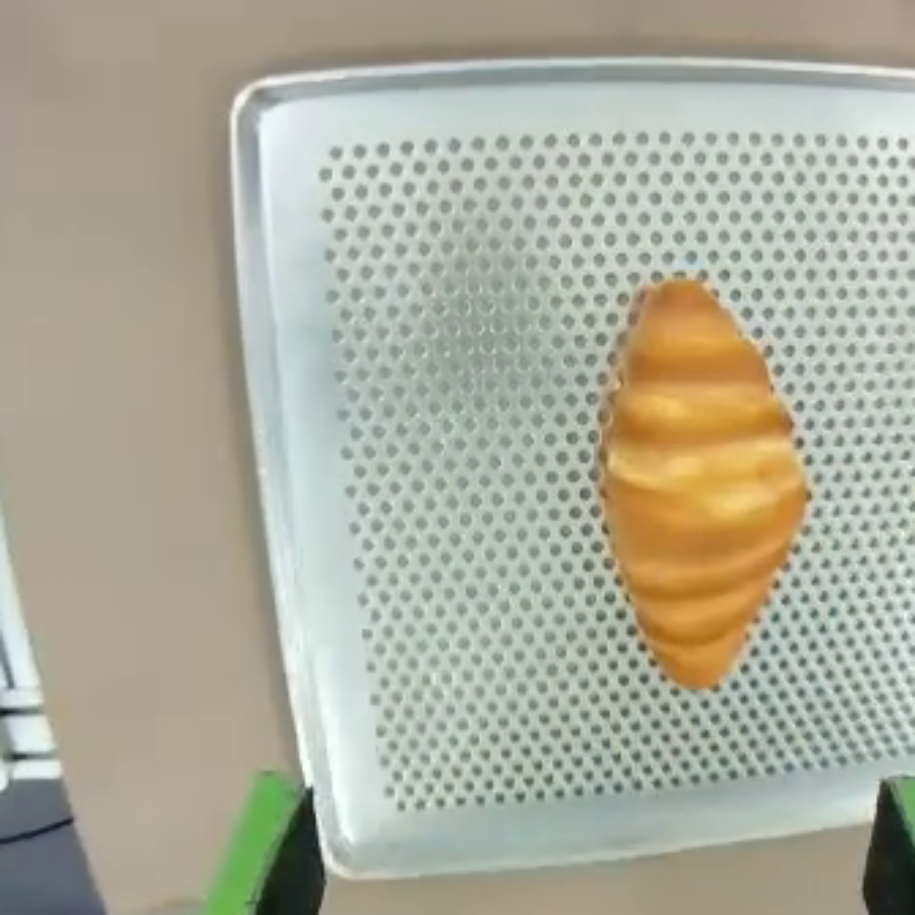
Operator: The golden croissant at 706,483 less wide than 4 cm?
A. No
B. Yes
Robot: A.
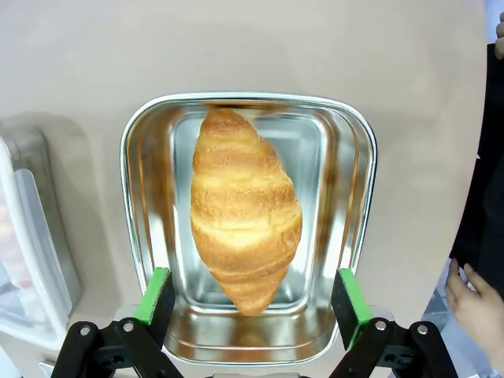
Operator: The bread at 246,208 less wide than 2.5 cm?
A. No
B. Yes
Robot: A.
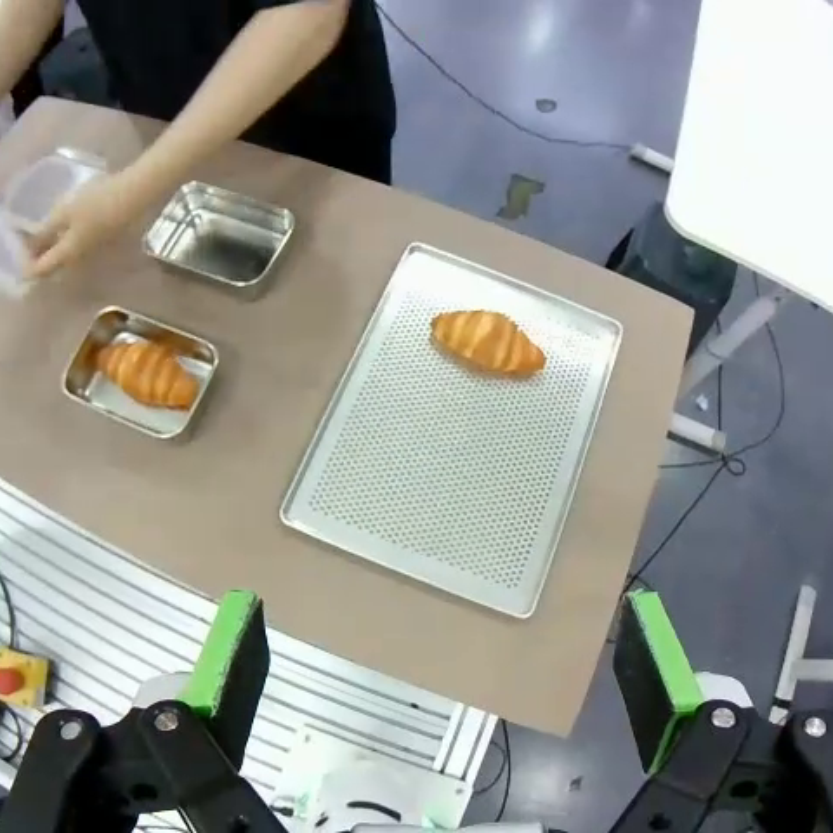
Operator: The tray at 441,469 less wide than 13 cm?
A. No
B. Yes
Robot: A.
